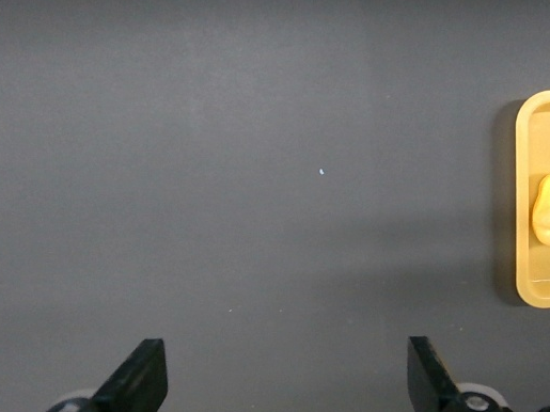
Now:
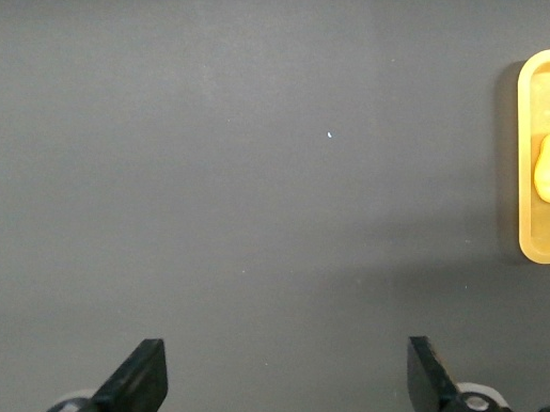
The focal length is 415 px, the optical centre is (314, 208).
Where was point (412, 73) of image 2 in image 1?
[408, 110]
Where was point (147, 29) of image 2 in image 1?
[134, 60]
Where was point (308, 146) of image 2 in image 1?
[299, 183]
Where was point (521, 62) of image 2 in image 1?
[520, 101]
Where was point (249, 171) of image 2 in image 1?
[237, 207]
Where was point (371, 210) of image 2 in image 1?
[363, 250]
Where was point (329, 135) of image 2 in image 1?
[321, 171]
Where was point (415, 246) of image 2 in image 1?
[409, 286]
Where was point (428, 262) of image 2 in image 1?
[423, 303]
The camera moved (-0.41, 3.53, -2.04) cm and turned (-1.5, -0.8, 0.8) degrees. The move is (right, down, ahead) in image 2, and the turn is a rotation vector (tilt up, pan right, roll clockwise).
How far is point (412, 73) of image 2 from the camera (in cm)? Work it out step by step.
In image 1: (408, 110)
Lens distortion: small
With the camera's turn undone = (408, 110) rotated by (1.5, 0.8, -0.8) degrees = (413, 97)
Parallax in y = 97 − 73 = 24 px
Pixels from centre = 97 − 208 = -111 px
Depth = (focal length × move down − pixels from centre × move ahead) / parallax = (415 × 3.53 − (-111) × (-2.04)) / 24 = (1464.95 − 226.44) / 24 = 1238.51 / 24 = 51.6 cm
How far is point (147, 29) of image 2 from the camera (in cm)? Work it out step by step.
In image 1: (134, 60)
Lens distortion: small
With the camera's turn undone = (134, 60) rotated by (1.5, 0.8, -0.8) degrees = (137, 51)
Parallax in y = 51 − 29 = 22 px
Pixels from centre = 51 − 208 = -157 px
Depth = (focal length × move down − pixels from centre × move ahead) / parallax = (415 × 3.53 − (-157) × (-2.04)) / 22 = (1464.95 − 320.28) / 22 = 1144.67 / 22 = 52.0 cm
